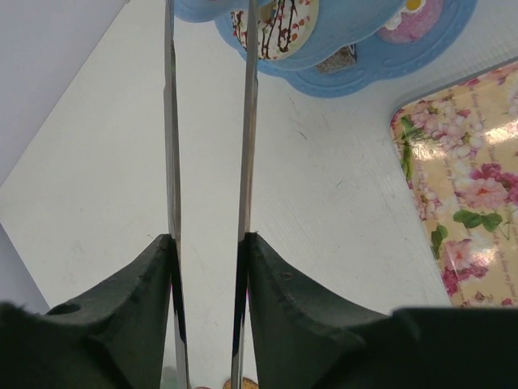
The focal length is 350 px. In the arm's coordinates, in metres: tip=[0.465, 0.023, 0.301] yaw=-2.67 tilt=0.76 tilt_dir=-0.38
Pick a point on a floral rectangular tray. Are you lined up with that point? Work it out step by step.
Floral rectangular tray: at (473, 133)
Where the gripper would land if lowered vertically: (353, 140)
Error right in the picture ~ 0.103 m
Error up in the picture ~ 0.016 m
Picture right, in the arm's axes = (cos(yaw), sin(yaw)) = (cos(-2.67), sin(-2.67)) = (-0.891, -0.454)
Picture up, in the arm's axes = (-sin(yaw), cos(yaw)) = (0.454, -0.891)
Move = error right * picture right + error up * picture up = 0.103 * (-0.891, -0.454) + 0.016 * (0.454, -0.891) = (-0.085, -0.061) m
New position = tip + move = (0.465, 0.023) + (-0.085, -0.061) = (0.380, -0.038) m
Length of the move = sqrt((-0.085)**2 + (-0.061)**2) = 0.105 m
Lined up (within 0.02 m)? 0.105 >= 0.02, so no
